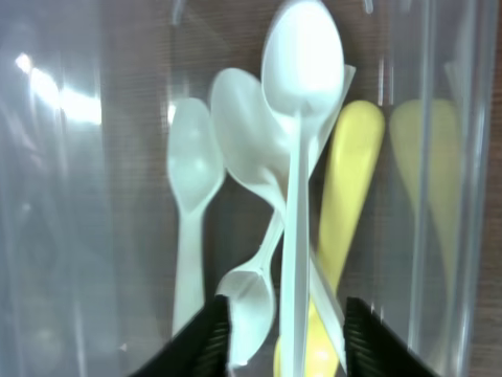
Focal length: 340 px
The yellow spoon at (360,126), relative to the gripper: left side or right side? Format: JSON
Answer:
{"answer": "right"}
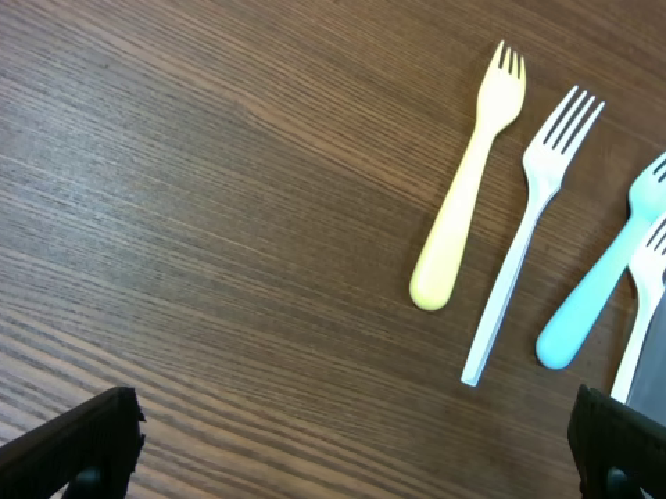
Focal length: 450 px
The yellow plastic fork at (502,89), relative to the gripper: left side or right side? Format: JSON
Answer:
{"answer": "right"}
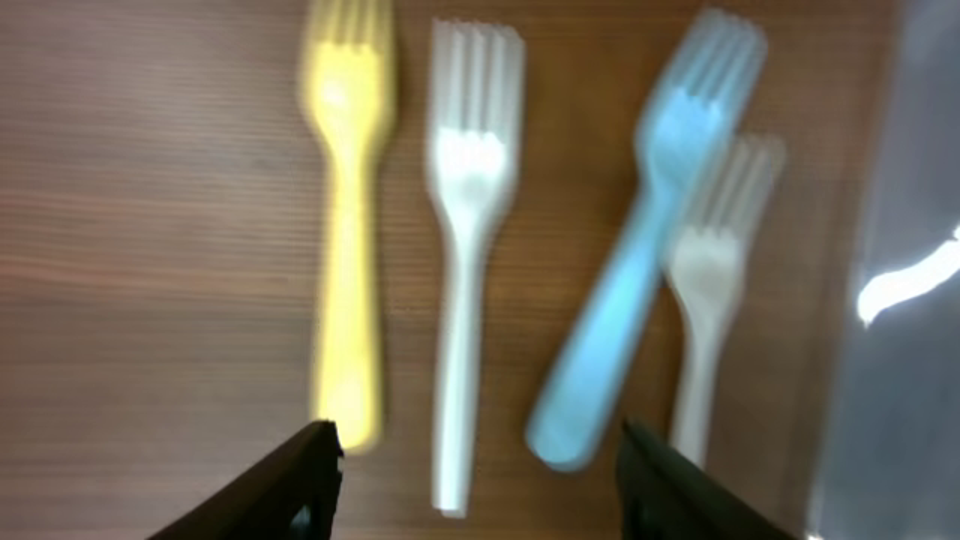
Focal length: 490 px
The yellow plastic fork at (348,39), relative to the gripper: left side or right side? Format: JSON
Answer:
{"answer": "left"}
